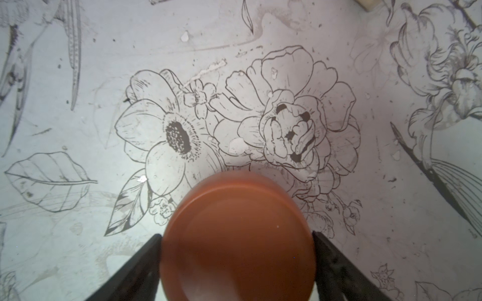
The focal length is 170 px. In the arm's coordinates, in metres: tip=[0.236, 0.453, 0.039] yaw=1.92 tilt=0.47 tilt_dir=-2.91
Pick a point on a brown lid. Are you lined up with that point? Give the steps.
Brown lid: pixel (238, 250)
Spot straight below the gripper: (237, 244)
Offset right in the image ≈ -0.001 m
Offset up in the image ≈ 0.004 m
Image right, in the arm's axes = (cos(yaw), sin(yaw)) = (cos(1.92), sin(1.92)) = (-0.342, 0.940)
Image up, in the arm's axes = (-sin(yaw), cos(yaw)) = (-0.940, -0.342)
Move = offset right * image right + offset up * image up = -0.001 * (-0.342, 0.940) + 0.004 * (-0.940, -0.342) = (-0.003, -0.002) m
New position = tip + move = (0.236, 0.453) + (-0.003, -0.002) = (0.233, 0.451) m
Length of the move = sqrt((-0.003)^2 + (-0.002)^2) = 0.004 m
Lined up (within 0.02 m)? 0.004 < 0.02, so yes
